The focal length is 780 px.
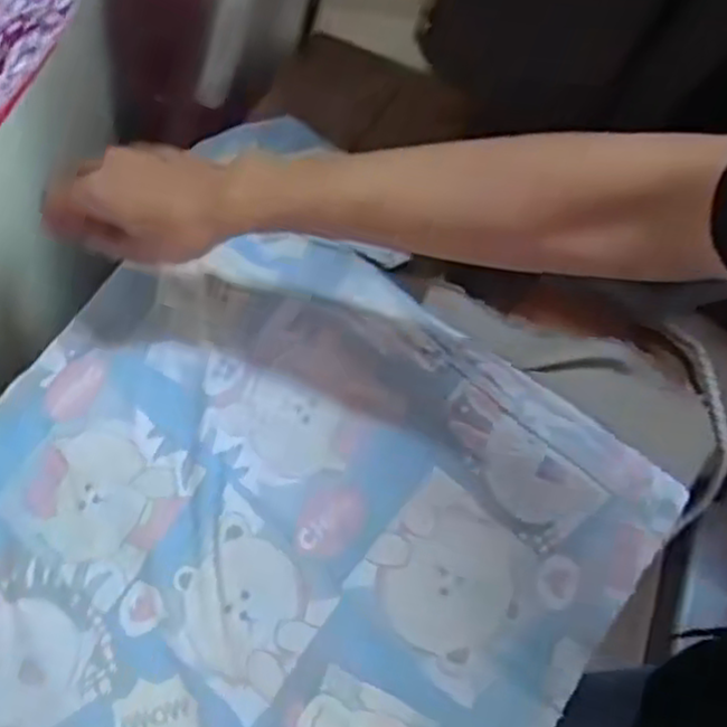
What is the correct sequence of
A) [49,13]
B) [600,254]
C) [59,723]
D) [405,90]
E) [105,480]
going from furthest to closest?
[405,90] → [105,480] → [59,723] → [600,254] → [49,13]

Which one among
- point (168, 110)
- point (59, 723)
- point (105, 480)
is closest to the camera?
point (59, 723)

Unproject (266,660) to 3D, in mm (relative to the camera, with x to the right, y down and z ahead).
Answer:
(-71, 217, 549)

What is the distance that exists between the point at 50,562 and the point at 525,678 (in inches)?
14.09

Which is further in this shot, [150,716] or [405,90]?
[405,90]

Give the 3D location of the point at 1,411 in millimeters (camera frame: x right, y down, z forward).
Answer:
(-288, 39, 576)

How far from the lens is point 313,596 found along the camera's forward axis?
1.892 feet

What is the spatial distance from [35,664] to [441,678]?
29.2 centimetres

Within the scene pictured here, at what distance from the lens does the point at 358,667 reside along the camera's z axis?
562 millimetres

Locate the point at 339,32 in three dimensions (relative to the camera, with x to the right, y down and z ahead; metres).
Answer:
(-0.029, -0.288, 0.725)

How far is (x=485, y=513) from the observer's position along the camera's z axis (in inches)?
24.38

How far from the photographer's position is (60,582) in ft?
1.768

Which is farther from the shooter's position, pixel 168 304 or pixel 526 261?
pixel 168 304

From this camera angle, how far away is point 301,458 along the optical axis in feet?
1.994

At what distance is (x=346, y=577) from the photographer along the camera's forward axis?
586 millimetres

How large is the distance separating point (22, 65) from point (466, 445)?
0.437 meters

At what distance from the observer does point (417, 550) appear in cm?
60.2

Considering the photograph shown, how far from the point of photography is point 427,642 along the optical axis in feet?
1.898

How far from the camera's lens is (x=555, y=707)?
1.940 ft

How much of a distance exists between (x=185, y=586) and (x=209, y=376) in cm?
16.2

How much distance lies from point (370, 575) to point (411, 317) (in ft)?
0.674

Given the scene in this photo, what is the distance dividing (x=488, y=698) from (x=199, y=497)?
0.822ft

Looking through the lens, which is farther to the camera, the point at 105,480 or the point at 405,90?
the point at 405,90
